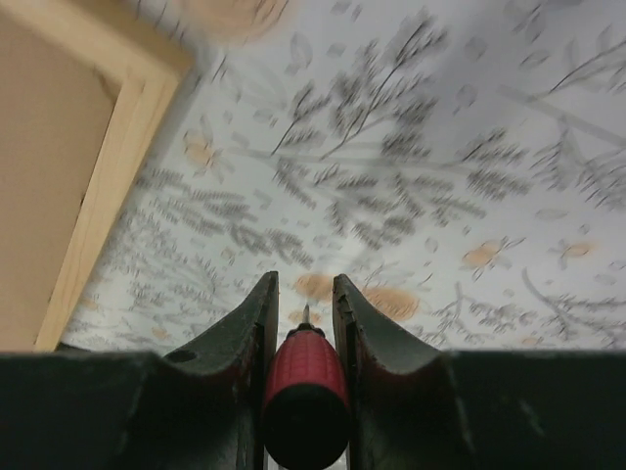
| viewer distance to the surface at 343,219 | 180 millimetres. |
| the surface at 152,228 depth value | 206 millimetres. |
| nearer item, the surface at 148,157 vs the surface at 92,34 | The surface at 92,34. |
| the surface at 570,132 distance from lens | 131 millimetres. |
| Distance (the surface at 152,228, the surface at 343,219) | 105 millimetres. |
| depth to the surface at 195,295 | 254 millimetres. |
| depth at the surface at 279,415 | 84 millimetres. |
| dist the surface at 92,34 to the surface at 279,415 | 119 millimetres. |
